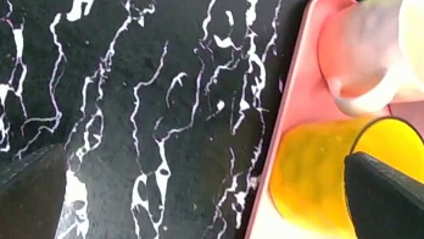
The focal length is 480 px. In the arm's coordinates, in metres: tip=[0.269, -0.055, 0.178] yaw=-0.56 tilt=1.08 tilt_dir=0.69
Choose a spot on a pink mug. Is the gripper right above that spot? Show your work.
Pink mug: pixel (395, 49)
Going straight down, the gripper lands at: (70, 156)
Offset right in the picture ≈ 0.196 m
Offset up in the picture ≈ 0.077 m
Picture right, in the arm's axes = (cos(yaw), sin(yaw)) = (cos(-0.56), sin(-0.56)) = (0.847, -0.531)
Picture up, in the arm's axes = (-sin(yaw), cos(yaw)) = (0.531, 0.847)
Move = offset right × picture right + offset up × picture up = 0.196 × (0.847, -0.531) + 0.077 × (0.531, 0.847) = (0.207, -0.039) m
Goal = tip + move = (0.269, -0.055) + (0.207, -0.039) = (0.476, -0.094) m
Length of the move = √(0.207² + (-0.039)²) = 0.211 m
Lined up (within 0.02 m)? 0.211 ≥ 0.02, so no
